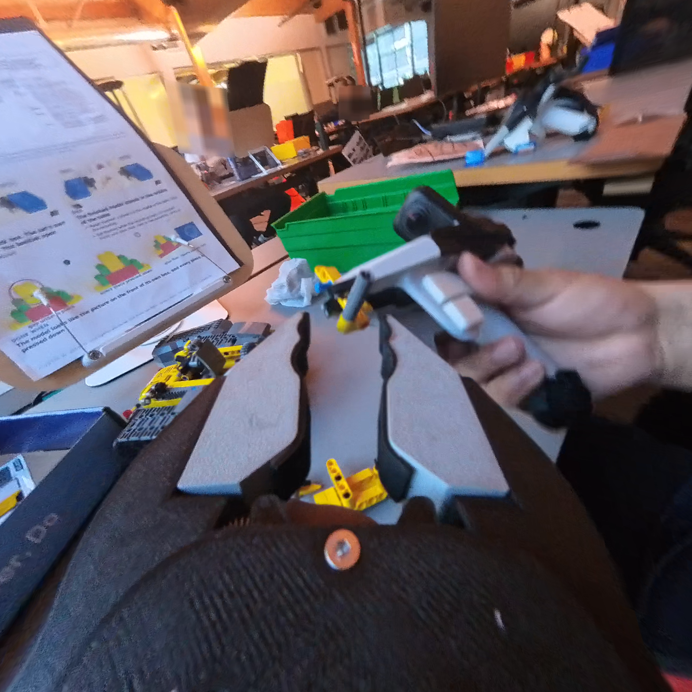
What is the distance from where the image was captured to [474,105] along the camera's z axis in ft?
9.667

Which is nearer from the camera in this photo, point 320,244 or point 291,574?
point 291,574

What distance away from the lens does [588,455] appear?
11.36 inches

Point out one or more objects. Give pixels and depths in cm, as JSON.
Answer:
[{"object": "tabletop", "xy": [344, 376], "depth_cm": 33.0}, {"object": "green plastic parts bin", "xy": [337, 228], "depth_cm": 48.1}]

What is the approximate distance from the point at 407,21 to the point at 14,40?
22.143 ft

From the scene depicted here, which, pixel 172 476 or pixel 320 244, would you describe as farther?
pixel 320 244

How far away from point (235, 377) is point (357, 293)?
0.062 metres

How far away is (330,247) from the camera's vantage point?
0.514 meters

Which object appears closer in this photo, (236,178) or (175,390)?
(175,390)

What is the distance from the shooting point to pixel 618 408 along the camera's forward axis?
0.861 metres

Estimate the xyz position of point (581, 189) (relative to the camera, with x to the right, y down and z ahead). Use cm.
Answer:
(47.0, -31.6, 59.1)

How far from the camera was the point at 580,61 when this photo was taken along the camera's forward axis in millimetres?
2043

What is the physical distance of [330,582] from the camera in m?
0.046

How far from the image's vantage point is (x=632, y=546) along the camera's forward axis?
0.755 ft

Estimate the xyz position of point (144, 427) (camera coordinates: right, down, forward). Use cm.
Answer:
(-18.3, 7.3, 26.6)

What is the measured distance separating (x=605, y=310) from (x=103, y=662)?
23.1cm

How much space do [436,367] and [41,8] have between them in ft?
24.047

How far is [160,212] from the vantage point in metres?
0.421
